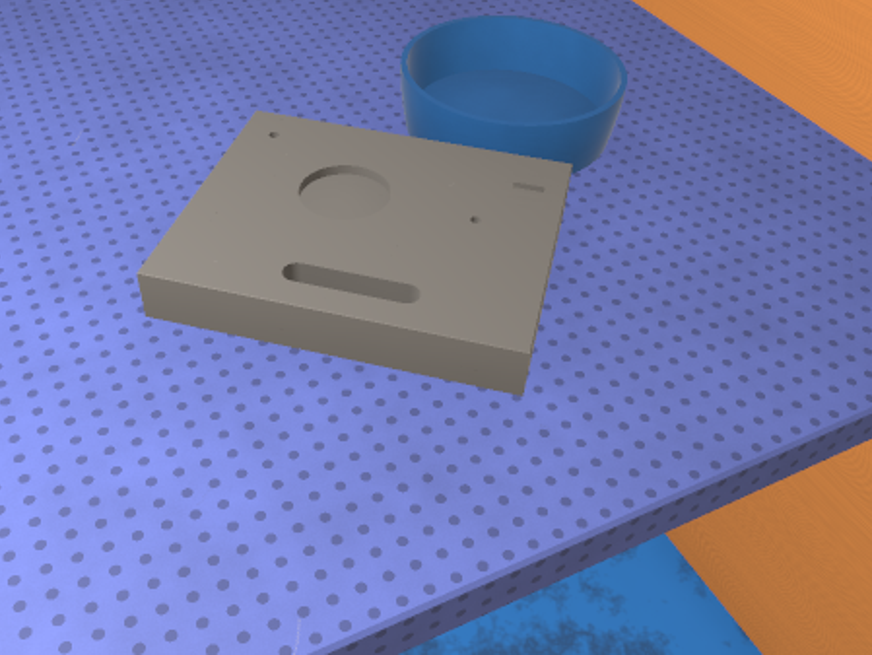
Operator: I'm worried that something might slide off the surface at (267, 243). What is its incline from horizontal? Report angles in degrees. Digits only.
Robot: 0
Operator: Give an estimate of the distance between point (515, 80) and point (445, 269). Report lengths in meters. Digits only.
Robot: 0.246
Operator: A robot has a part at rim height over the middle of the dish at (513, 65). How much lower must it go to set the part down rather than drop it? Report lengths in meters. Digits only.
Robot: 0.037
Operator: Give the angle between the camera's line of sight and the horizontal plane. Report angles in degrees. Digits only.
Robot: 44
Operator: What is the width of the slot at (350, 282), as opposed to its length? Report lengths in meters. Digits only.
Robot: 0.014
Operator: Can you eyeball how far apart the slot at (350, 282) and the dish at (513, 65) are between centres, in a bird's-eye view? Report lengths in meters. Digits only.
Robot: 0.222
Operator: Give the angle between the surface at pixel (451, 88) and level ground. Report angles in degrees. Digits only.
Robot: 1
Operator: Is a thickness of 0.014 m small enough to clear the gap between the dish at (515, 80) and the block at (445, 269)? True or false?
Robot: False
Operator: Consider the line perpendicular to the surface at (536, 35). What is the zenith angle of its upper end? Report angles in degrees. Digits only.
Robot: 86
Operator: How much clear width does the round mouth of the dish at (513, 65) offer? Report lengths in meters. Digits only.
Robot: 0.137
